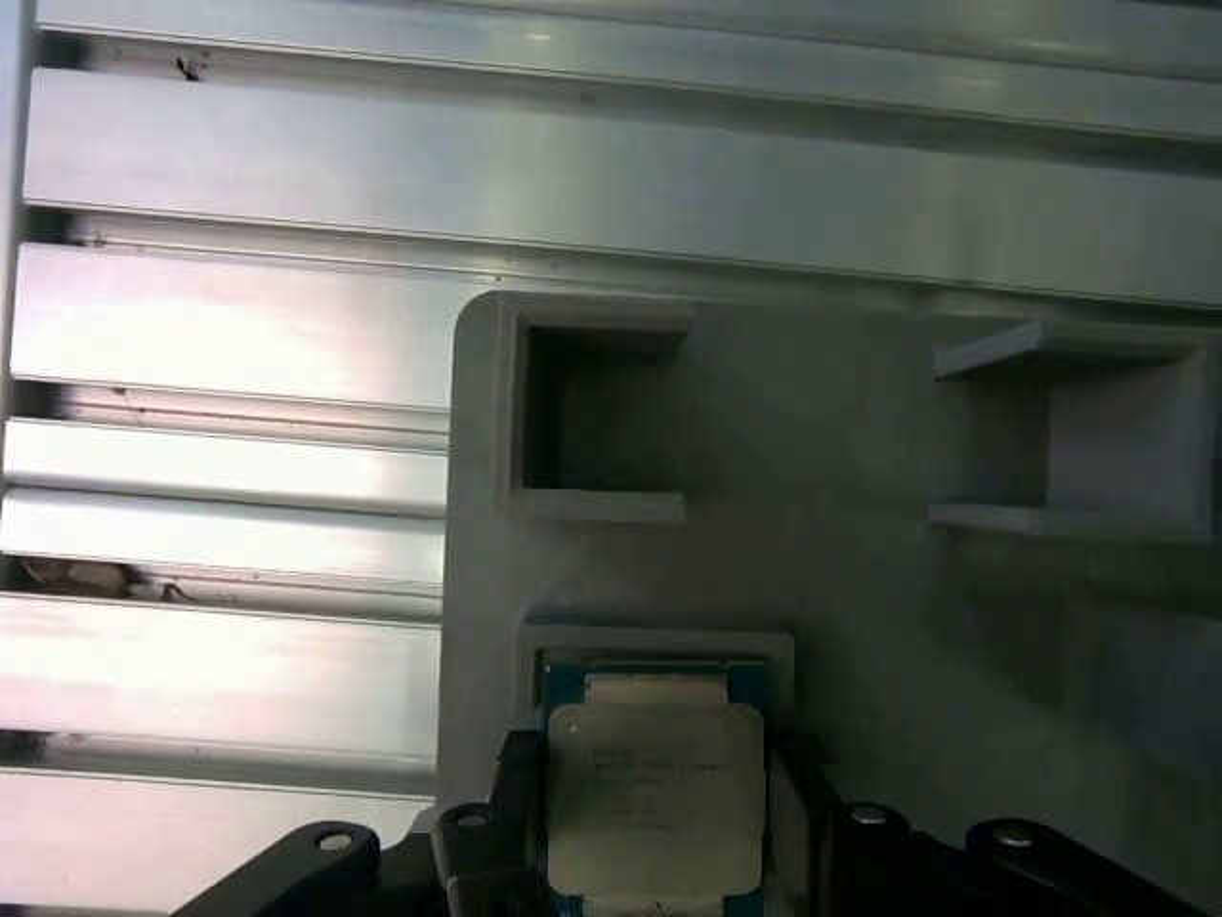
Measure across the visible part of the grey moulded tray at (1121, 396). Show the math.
Actual size ≈ 3.7 cm
Opposite edges: (1069, 535), (1079, 325)
Size in pixels = √((1079 - 1069)² + (535 - 325)²) = 210 px
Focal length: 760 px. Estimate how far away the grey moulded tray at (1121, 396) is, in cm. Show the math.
Distance from the camera = focal length × actual size / size in pixels = 760 × 3.7 / 210 = 13.4 cm
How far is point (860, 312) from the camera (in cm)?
16.8
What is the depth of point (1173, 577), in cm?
17.1
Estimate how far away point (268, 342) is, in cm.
17.1
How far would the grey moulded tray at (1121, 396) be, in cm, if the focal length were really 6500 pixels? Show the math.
Distance from the camera = focal length × actual size / size in pixels = 6500 × 3.7 / 210 = 114.5 cm
